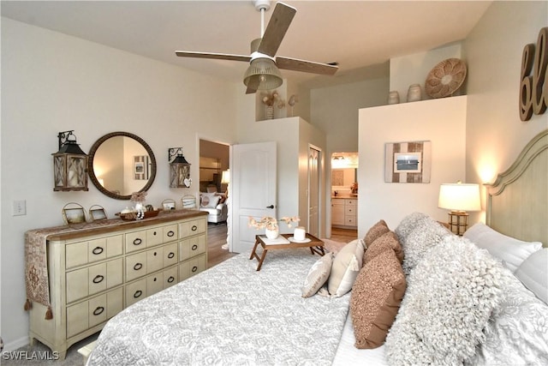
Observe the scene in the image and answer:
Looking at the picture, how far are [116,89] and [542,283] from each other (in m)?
3.67

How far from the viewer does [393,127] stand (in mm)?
3373

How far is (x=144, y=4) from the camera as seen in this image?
216 centimetres

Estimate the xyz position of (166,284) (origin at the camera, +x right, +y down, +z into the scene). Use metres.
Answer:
(-1.16, 1.09, 2.69)

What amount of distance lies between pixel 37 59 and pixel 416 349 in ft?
11.1

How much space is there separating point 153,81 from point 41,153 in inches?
58.4

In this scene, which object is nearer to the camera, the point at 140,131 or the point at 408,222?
the point at 408,222

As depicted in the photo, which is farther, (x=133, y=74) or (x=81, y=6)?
(x=133, y=74)

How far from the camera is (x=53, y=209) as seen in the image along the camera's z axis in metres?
2.29

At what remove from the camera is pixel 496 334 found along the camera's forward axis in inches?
31.1

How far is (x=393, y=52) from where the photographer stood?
131 inches

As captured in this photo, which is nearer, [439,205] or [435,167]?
[439,205]

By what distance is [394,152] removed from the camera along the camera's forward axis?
11.0 ft

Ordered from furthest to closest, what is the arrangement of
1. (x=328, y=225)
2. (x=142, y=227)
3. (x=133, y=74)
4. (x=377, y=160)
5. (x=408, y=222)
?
(x=328, y=225) > (x=377, y=160) > (x=133, y=74) > (x=142, y=227) > (x=408, y=222)

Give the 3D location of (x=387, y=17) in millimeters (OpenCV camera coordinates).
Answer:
(1129, -1644, 2471)

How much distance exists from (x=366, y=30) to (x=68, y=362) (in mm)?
4052

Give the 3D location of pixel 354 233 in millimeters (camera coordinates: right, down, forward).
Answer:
(2014, 1257, 6180)

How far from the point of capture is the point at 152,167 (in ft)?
10.2

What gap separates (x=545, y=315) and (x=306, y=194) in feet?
12.4

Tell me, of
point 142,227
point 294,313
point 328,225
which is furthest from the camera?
point 328,225

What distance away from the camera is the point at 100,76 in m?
2.64

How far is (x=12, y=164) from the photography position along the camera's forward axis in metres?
2.05

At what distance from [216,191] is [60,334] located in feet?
22.1
